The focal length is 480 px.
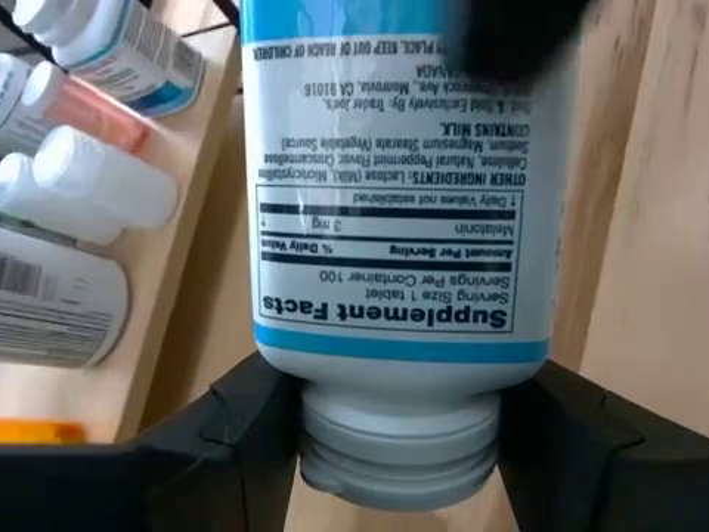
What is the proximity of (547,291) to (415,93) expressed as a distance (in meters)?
0.035

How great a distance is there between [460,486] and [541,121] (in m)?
0.056

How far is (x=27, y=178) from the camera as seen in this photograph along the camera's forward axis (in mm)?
244

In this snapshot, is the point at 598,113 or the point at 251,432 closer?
the point at 251,432

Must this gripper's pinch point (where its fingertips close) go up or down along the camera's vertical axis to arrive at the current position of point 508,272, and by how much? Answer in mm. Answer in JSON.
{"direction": "up", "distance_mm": 19}

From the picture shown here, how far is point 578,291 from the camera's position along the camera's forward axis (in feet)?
0.636

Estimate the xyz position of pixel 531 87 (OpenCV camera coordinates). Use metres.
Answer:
(0.023, -0.023, 0.062)

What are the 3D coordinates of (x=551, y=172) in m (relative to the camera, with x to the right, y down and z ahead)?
(0.027, -0.013, 0.066)

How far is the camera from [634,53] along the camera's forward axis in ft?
0.677

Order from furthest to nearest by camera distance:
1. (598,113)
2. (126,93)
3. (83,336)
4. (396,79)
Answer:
(126,93), (83,336), (598,113), (396,79)

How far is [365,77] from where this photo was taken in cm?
6.3

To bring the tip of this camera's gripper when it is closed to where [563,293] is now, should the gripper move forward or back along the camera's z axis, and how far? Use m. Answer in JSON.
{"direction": "forward", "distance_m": 0.088}

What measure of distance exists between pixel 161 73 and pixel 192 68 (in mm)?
22

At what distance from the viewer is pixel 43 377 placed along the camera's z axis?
298 millimetres

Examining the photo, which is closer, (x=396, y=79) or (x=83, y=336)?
(x=396, y=79)

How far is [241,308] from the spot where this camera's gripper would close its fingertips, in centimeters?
15.1

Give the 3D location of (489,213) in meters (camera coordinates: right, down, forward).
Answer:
(0.018, -0.007, 0.065)

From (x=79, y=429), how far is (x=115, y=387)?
3.8 centimetres

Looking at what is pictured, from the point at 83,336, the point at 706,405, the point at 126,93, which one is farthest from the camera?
the point at 126,93

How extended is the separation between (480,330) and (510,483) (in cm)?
3.7

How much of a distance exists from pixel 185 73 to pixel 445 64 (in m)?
0.262

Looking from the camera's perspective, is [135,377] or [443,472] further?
[135,377]

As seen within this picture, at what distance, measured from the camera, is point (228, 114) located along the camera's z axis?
0.282m

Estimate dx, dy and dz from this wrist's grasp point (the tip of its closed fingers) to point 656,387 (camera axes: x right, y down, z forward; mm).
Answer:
(99, 24, 62)

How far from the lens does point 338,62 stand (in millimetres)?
64

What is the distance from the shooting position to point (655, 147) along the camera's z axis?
0.193 m

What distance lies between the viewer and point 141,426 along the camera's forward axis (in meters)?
0.254
